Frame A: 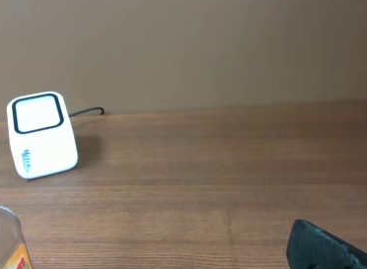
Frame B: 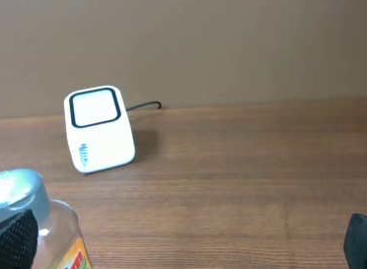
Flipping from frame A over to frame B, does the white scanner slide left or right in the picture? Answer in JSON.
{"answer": "right"}
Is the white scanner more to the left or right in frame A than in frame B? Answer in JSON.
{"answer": "left"}
